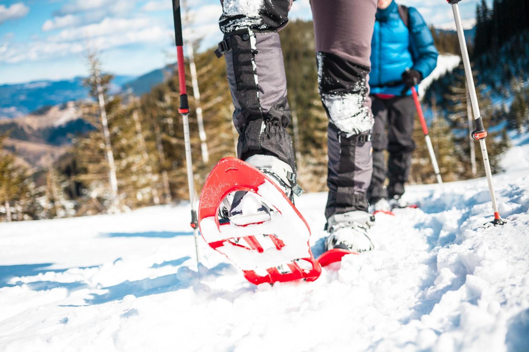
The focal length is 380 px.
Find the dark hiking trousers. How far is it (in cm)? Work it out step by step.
Location: (391, 143)
Edges: (386, 197), (396, 97)
Span in the image = sqrt((396 - 386)**2 + (197 - 97)**2) = 100 px
Actual span ~ 82.9 cm
Depth = focal length * actual span / span in the image = 380 * 82.9 / 100 = 315.0 cm
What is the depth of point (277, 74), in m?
1.453
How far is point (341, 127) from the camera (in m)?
1.700
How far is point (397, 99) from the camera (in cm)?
310.9
